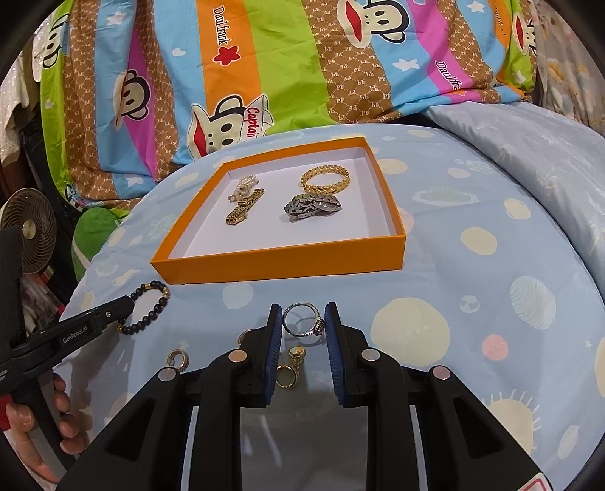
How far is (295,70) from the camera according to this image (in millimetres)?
406

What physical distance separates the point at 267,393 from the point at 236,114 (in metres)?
0.551

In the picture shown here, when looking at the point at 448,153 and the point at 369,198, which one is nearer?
the point at 369,198

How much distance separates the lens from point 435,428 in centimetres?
4.4

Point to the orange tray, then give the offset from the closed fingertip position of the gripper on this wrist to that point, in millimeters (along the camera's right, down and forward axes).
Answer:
(280, 260), offset (-17, -32, 28)

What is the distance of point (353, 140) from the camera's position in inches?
11.00

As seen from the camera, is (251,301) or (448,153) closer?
(251,301)

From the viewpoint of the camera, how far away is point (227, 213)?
0.262 m

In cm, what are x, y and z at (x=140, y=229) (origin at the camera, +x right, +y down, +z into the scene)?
(-26.2, -4.1, 30.7)

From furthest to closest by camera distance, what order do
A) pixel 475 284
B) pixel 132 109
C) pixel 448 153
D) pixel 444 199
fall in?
pixel 132 109, pixel 448 153, pixel 444 199, pixel 475 284

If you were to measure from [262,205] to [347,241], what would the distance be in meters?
0.144

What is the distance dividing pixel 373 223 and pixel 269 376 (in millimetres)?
157

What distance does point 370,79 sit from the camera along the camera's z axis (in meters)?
0.396

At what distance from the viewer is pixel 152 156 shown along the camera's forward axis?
522 millimetres

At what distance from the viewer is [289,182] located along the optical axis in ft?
0.925

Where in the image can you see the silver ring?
(303, 319)

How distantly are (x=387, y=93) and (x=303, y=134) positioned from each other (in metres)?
0.205

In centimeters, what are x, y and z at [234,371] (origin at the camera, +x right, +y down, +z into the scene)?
(-2.4, 3.9, 7.0)

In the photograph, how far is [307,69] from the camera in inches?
15.93
